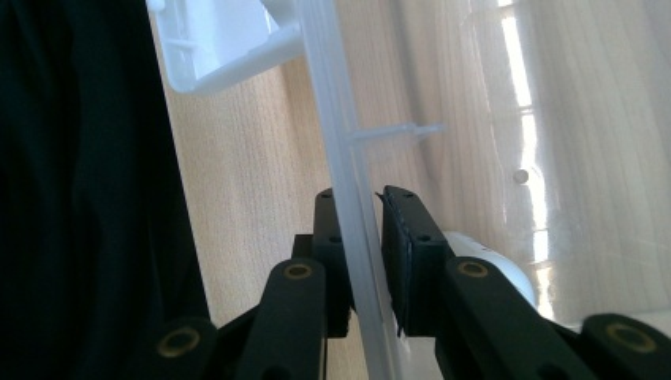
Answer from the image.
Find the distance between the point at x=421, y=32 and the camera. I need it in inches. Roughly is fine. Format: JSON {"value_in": 6}
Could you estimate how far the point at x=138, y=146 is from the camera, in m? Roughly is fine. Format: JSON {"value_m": 0.18}
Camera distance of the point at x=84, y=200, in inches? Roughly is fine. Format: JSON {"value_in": 7}
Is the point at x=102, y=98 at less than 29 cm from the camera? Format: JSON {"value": true}
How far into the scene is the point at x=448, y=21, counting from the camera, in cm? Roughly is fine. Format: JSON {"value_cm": 15}
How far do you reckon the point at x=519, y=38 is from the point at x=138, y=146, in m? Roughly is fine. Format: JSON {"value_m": 0.19}
